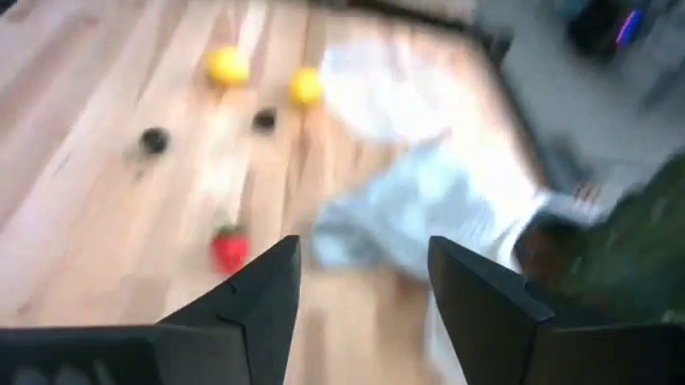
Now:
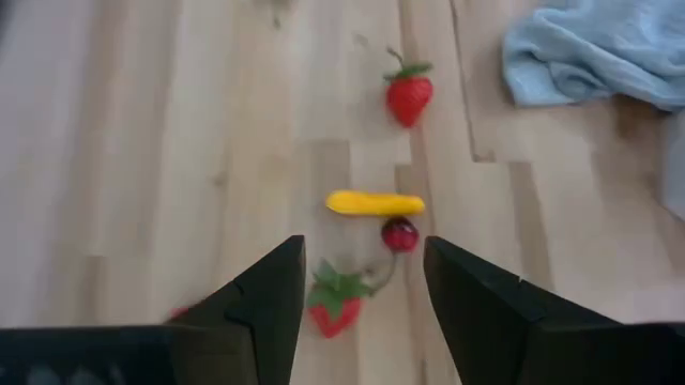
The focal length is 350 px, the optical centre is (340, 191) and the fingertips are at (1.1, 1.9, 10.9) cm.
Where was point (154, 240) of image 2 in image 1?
out of view
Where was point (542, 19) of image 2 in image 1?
[341, 204]
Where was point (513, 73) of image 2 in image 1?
[319, 240]
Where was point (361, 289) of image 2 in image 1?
out of view
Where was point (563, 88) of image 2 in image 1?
[355, 255]
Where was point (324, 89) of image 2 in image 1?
[164, 235]
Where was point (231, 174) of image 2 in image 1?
[45, 301]
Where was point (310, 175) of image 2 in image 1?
[125, 307]
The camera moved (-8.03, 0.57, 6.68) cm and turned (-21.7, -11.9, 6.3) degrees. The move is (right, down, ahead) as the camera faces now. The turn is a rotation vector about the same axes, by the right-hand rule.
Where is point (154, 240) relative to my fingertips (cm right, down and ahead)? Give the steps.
Match in image 1: out of view, so can't triangulate
Depth by eye ≈ 23.6 cm
Right of the camera = (x − centre x) × depth / focal length = (154 − 340) × 23.6 / 350 = -12.5 cm
Down from the camera = (y − centre y) × depth / focal length = (240 − 191) × 23.6 / 350 = 3.3 cm
Offset = (right, down, depth) − fingertips = (-12.5, 3.3, 23.6) − (1.1, 1.9, 10.9) = (-13.6, 1.4, 12.7) cm
Would closing now pinch that exact spot? no
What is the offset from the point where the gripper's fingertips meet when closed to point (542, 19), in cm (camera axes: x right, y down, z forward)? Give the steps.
Match in image 1: (341, 204)
Lens distortion: small
With the camera's turn undone = (341, 204) rotated by (21.7, 11.9, -6.3) degrees = (412, 60)
Shift in x = 412 − 542 = -130 px
Pixels from centre = 412 − 340 = 72 px
Depth = (focal length × move right − pixels from centre × move ahead) / shift = (350 × (-8.03) − 72 × 6.68) / (-130) = (-2810.5 − 480.96) / (-130) = -3291.46 / (-130) = 25.3 cm
Right of the camera ≈ 14.8 cm
Down from the camera ≈ -12.6 cm
Offset = (right, down, depth) − fingertips = (14.8, -12.6, 25.3) − (1.1, 1.9, 10.9) = (13.7, -14.5, 14.4) cm
Would closing now pinch that exact spot? no
